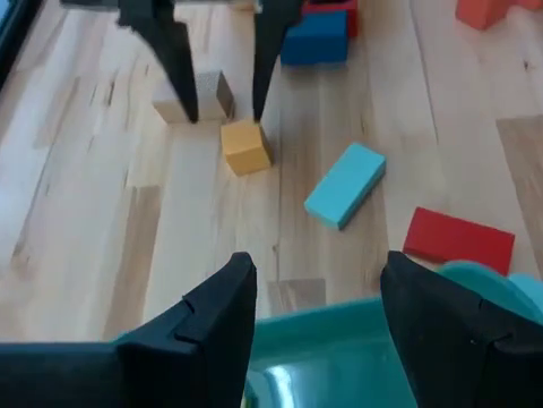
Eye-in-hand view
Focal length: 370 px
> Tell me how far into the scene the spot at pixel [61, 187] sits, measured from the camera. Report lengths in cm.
Its depth is about 33.5 cm.
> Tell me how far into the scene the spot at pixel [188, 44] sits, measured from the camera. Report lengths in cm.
Its depth is about 26.1 cm.
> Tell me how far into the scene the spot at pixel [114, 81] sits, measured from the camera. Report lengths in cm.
Its depth is about 38.4 cm.
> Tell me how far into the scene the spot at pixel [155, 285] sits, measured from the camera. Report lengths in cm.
Its depth is about 27.1 cm.
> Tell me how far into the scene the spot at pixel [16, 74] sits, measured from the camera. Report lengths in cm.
Its depth is about 42.7 cm.
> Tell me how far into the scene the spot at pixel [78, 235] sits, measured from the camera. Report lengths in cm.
Its depth is about 30.8 cm.
